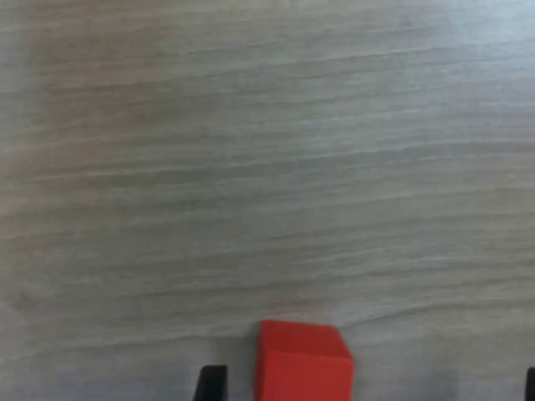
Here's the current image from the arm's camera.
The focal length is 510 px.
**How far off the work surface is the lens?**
The lens's height over the work surface is 16.2 centimetres.

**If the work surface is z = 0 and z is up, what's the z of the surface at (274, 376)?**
Measured up from the work surface, the surface at (274, 376) is at 2.6 centimetres.

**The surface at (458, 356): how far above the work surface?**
The surface at (458, 356) is 0.0 centimetres above the work surface.

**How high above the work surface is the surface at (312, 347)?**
Relative to the work surface, the height of the surface at (312, 347) is 2.0 centimetres.

